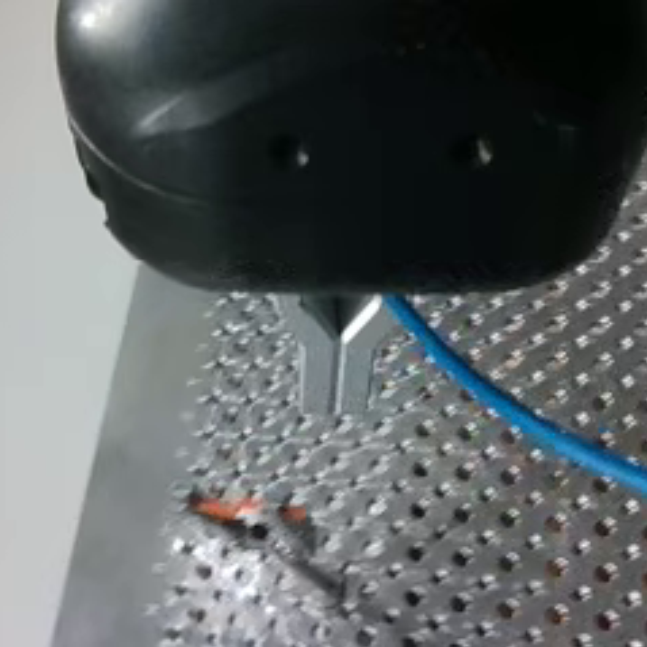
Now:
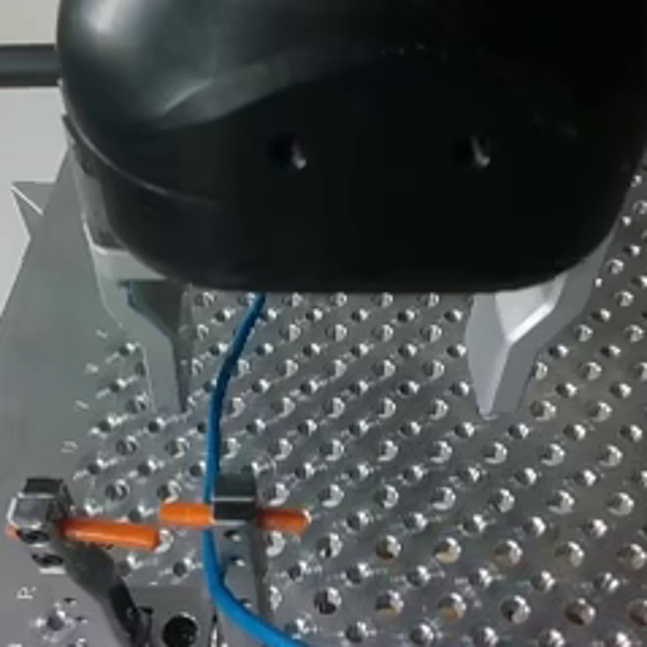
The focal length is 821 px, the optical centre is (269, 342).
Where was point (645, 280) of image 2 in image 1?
out of view
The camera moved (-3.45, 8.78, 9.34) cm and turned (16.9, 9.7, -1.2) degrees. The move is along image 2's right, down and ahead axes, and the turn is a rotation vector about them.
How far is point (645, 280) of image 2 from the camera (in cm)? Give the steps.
In image 1: out of view, so can't triangulate
Depth by eye ≈ 35.7 cm
